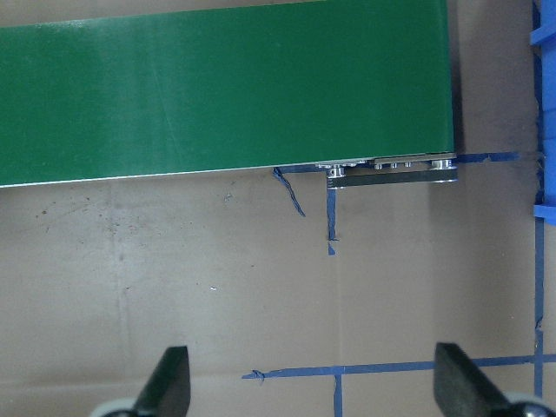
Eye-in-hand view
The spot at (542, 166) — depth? The scene depth at the spot at (542, 166) is 45.5 cm.
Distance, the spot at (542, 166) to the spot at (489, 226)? distance from the spot at (542, 166) to the spot at (489, 226) is roughly 8.9 cm
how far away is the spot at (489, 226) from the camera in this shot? The distance between the camera and the spot at (489, 226) comes out to 46.2 cm.
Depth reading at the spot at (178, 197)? The spot at (178, 197) sits 46.1 cm from the camera.
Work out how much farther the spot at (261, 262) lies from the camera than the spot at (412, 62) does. From the viewpoint, the spot at (261, 262) is farther than the spot at (412, 62) by approximately 8.6 cm.
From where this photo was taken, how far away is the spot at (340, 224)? Looking through the camera, the spot at (340, 224) is about 46.2 cm away.
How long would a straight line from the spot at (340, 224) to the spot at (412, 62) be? The spot at (340, 224) and the spot at (412, 62) sit about 18.5 cm from each other.
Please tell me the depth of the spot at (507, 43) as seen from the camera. In camera coordinates, the spot at (507, 43) has a depth of 44.5 cm.
